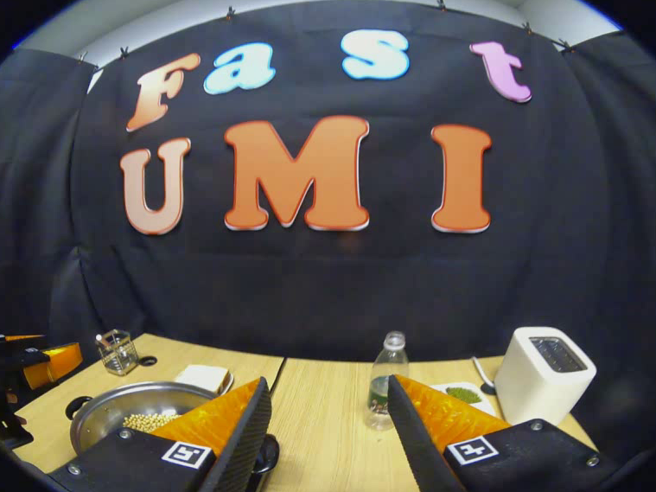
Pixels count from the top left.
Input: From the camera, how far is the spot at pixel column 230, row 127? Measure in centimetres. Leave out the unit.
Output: 63.2
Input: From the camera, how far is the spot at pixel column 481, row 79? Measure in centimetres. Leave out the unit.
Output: 55.6
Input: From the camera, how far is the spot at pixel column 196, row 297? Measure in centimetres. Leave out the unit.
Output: 71.4
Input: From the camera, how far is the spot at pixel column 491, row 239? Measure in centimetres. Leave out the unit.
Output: 63.3
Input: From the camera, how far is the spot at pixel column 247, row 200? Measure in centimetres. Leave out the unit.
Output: 65.7
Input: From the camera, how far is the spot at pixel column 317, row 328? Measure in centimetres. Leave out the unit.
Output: 70.5
